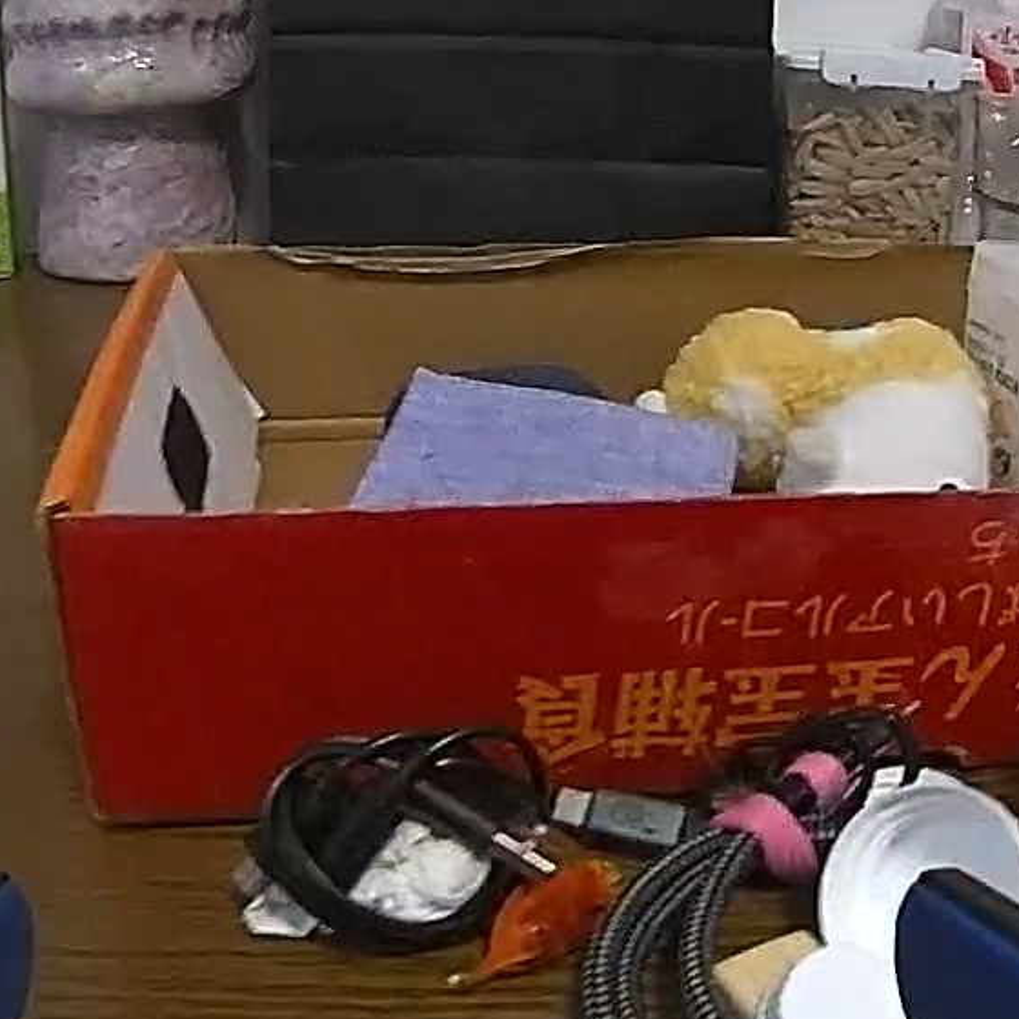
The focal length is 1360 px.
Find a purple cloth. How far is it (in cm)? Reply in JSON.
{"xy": [461, 441], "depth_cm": 38.7}
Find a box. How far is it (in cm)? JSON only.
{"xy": [239, 614], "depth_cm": 25.7}
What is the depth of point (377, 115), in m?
0.67
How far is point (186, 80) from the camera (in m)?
0.66
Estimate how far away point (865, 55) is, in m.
0.65
